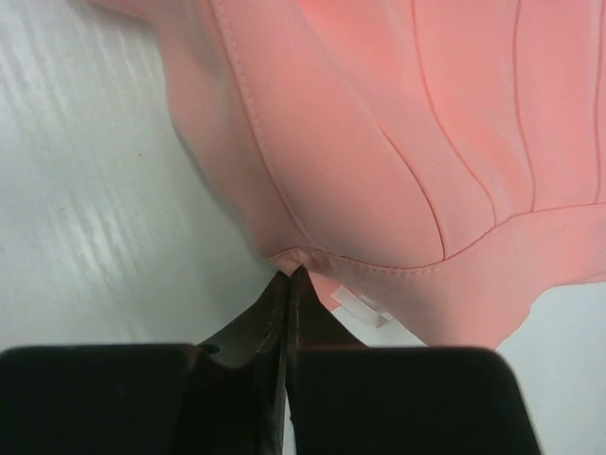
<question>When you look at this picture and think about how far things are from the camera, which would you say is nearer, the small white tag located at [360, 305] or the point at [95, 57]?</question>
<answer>The point at [95, 57] is in front.</answer>
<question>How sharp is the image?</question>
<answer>The image is rather soft, with the dark gripper at the bottom looking blurry.</answer>
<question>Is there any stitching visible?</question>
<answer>Yes, lines of stitching run along the seams of the fabric.</answer>
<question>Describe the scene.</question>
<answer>A salmon-pink piece of fabric with several seams lies on a pale, whitish surface. A dark gripper reaches in from the bottom, with its tips at the edge of a seam, and a small whitish tag shows just beside them.</answer>
